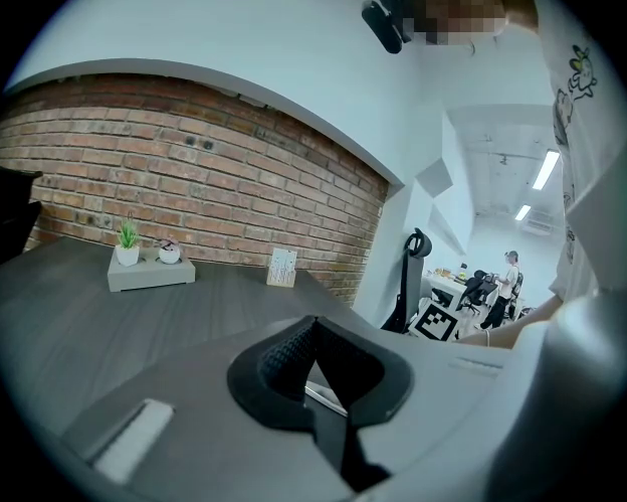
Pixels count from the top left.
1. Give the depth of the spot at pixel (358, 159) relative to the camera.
77.4 cm
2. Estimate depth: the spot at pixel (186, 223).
46.8 cm
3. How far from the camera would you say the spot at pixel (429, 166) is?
72.0 cm
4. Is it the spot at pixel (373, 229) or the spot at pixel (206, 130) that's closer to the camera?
The spot at pixel (206, 130)
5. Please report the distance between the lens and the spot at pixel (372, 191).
90.3 cm
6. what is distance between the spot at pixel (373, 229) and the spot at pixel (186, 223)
104.5 cm
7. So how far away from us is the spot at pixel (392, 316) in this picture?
88.9 cm
